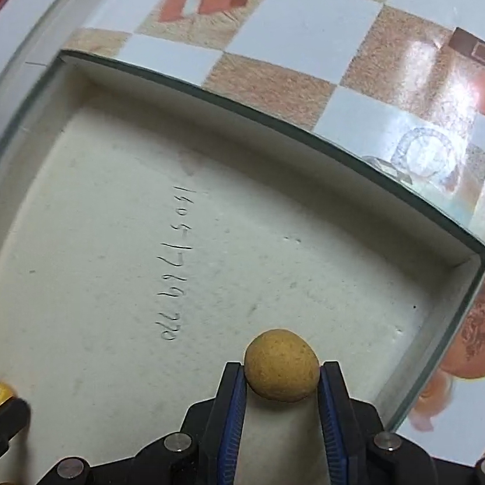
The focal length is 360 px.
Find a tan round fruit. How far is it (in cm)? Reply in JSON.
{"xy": [280, 364], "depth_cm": 10.8}
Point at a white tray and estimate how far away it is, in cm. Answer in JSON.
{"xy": [66, 256], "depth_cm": 14.9}
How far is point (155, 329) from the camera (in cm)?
13.9
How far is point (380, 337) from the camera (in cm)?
12.9
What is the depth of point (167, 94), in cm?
12.4
